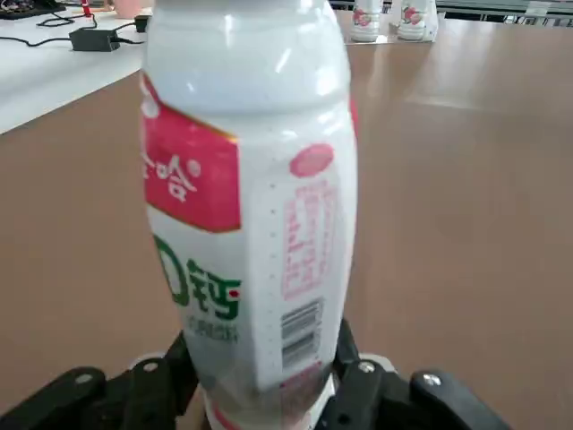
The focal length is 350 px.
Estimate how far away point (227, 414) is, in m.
0.127
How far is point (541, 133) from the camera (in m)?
0.433
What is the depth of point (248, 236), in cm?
7.4
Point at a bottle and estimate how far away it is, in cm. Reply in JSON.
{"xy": [249, 145], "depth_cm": 6.6}
